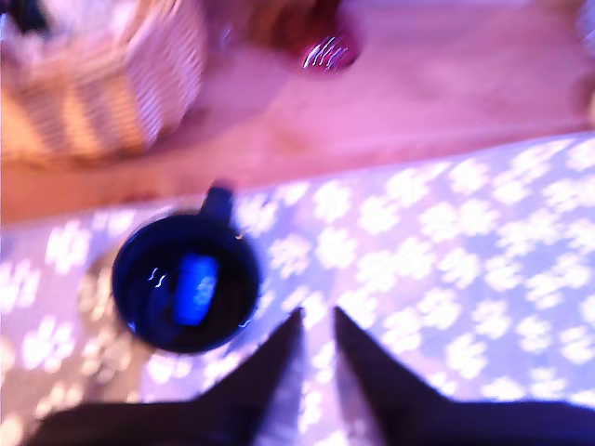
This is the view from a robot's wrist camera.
If one arm comes in from the left edge of the photo and another from the right, which arm is nearer to the paw-print cloth at (459, 257), right or left? Answer: right
Which side border of the image, left or right, has less space between it and the paw-print cloth at (459, 257)? Answer: right
